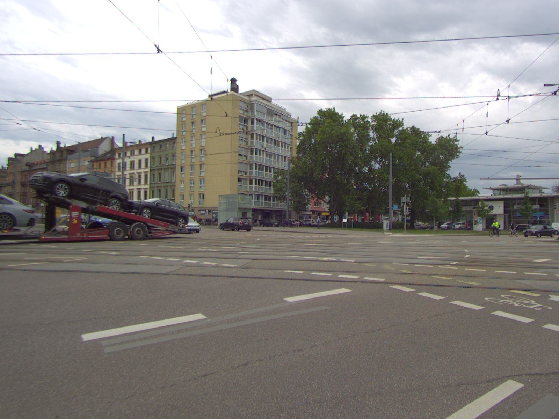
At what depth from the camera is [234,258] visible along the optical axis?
1060 cm

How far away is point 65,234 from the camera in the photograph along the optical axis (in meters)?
17.0

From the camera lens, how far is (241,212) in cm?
4572

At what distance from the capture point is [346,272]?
8081mm

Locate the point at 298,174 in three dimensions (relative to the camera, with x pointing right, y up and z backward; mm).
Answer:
(3350, 5711, -58981)

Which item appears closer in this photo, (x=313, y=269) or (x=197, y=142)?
(x=313, y=269)

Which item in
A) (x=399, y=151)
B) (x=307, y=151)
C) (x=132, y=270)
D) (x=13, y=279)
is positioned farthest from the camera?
(x=307, y=151)

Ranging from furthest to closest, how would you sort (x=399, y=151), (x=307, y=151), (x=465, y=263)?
(x=307, y=151) → (x=399, y=151) → (x=465, y=263)

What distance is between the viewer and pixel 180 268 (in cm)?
845

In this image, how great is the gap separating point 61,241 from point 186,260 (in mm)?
9816

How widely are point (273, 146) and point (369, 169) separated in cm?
2076

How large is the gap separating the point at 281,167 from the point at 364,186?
16.1 m

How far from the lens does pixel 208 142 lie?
64280 millimetres

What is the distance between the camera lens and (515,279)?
295 inches

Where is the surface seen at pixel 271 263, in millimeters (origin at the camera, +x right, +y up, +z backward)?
(-202, -1443, -9558)

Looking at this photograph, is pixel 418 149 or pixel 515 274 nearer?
pixel 515 274

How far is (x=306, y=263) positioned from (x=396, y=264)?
8.36 ft

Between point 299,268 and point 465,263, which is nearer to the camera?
point 299,268

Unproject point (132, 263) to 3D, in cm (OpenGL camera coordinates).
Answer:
(-378, -135, -906)

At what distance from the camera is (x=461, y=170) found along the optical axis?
202 feet

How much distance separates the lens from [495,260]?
11016 mm

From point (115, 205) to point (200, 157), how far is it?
47.6 metres

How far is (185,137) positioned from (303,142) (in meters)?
23.2
